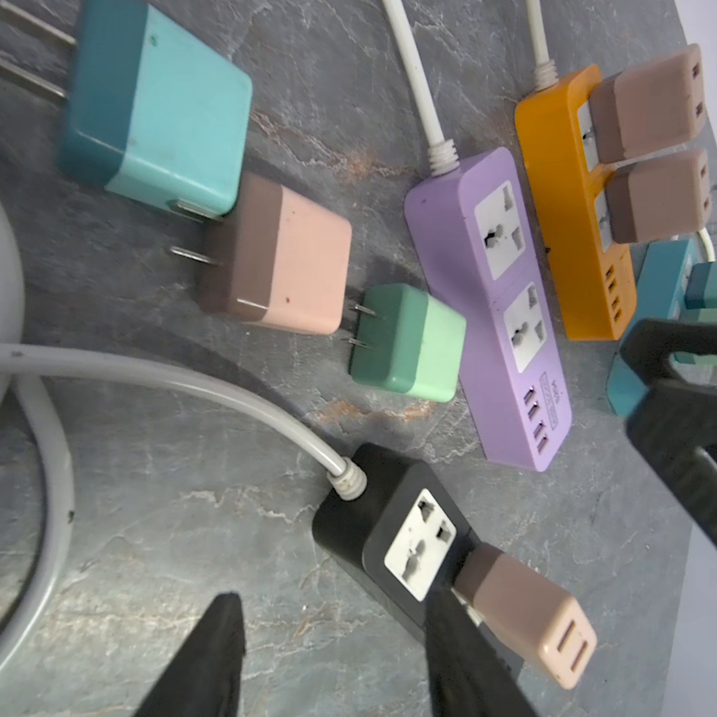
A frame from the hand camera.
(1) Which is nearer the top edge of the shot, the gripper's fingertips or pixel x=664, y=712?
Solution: The gripper's fingertips
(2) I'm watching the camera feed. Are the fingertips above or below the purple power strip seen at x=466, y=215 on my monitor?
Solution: Below
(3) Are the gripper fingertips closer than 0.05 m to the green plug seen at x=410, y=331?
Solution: No
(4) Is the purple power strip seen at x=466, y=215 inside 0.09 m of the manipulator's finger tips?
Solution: No
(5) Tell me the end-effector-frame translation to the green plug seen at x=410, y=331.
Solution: Right 0.037 m, up 0.022 m, forward 0.103 m
